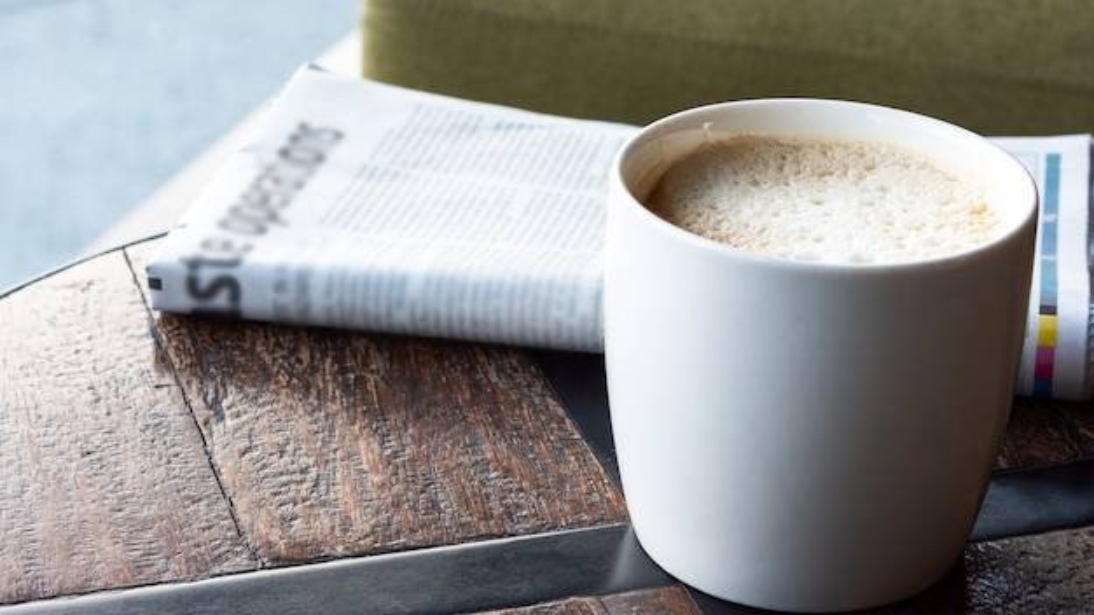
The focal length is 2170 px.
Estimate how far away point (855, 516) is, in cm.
41.8
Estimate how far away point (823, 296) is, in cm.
39.5
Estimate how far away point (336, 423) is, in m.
0.491
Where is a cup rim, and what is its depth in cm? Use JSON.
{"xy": [829, 109], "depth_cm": 45.5}
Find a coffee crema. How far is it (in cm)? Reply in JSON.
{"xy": [827, 201], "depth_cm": 43.3}
